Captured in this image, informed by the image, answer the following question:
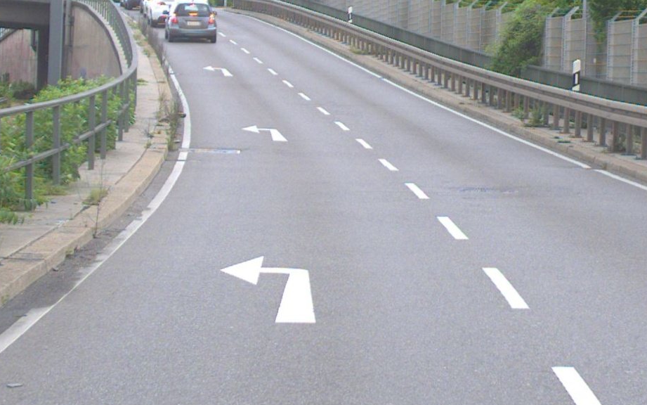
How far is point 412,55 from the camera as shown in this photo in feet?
244

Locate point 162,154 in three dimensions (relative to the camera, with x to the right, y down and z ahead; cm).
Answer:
(-231, -69, 3480)

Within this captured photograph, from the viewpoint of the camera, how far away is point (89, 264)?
1892 centimetres

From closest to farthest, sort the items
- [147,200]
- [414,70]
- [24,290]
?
[24,290] < [147,200] < [414,70]

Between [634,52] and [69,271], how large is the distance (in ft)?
91.4

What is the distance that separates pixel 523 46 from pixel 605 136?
45.6 feet

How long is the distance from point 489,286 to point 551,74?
1410 inches

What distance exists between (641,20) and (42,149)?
23708 millimetres

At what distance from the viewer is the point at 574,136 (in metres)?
41.8

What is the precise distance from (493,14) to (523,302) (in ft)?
159

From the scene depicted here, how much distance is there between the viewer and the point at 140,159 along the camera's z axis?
32732mm

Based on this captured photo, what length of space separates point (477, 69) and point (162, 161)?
95.0ft

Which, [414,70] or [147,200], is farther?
[414,70]

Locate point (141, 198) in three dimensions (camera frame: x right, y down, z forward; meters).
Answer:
(-1.92, -0.04, 25.49)

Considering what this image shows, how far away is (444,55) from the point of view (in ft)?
218

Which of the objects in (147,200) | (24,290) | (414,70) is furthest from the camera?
(414,70)

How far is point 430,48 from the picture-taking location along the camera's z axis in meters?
69.7

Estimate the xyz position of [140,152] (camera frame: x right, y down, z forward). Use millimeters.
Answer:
(-2614, -720, 34532)

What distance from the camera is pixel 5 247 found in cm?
1890

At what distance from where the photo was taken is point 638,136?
38.4m

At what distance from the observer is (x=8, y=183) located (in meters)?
19.5
